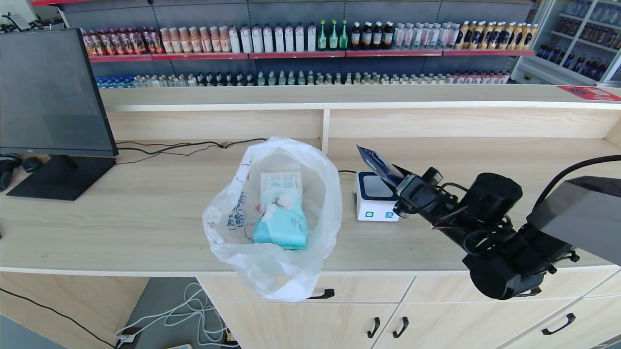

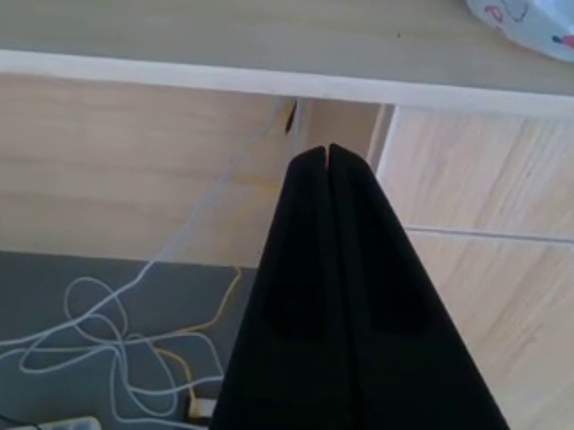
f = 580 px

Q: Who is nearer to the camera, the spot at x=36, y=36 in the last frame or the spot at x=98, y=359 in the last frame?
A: spot at x=36, y=36 in the last frame
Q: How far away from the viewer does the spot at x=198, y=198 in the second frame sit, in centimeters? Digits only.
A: 123
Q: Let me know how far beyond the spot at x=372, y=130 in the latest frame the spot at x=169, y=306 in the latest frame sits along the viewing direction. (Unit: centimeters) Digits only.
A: 88
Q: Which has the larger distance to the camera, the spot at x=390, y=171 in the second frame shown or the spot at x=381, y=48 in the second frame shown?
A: spot at x=390, y=171 in the second frame shown
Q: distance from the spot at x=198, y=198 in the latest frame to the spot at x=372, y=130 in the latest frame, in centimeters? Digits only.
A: 81
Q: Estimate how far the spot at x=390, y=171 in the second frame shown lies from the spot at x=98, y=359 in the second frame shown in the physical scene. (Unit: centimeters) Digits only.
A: 99
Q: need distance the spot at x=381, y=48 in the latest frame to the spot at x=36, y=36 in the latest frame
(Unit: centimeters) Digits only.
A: 22
